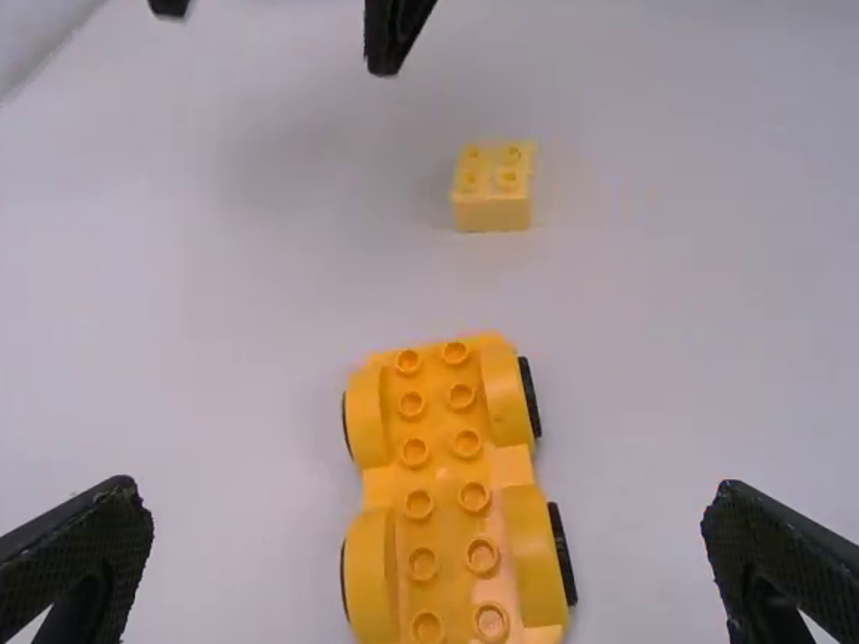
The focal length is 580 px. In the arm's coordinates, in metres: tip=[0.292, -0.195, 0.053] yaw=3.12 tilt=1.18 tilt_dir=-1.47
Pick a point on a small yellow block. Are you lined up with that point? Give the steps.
Small yellow block: at (494, 169)
Going straight down, the gripper lands at: (499, 607)
Gap right in the image: about 0.014 m
Gap up in the image: about 0.164 m
Image right, in the arm's axes = (cos(yaw), sin(yaw)) = (cos(3.12), sin(3.12)) = (-1.000, 0.022)
Image up, in the arm's axes = (-sin(yaw), cos(yaw)) = (-0.022, -1.000)
Move = gap right * image right + gap up * image up = 0.014 * (-1.000, 0.022) + 0.164 * (-0.022, -1.000) = (-0.018, -0.164) m
New position = tip + move = (0.292, -0.195) + (-0.018, -0.164) = (0.274, -0.359) m
Distance to move = sqrt((-0.018)^2 + (-0.164)^2) = 0.165 m
Lined up (within 0.02 m)? 0.165 >= 0.02, so no
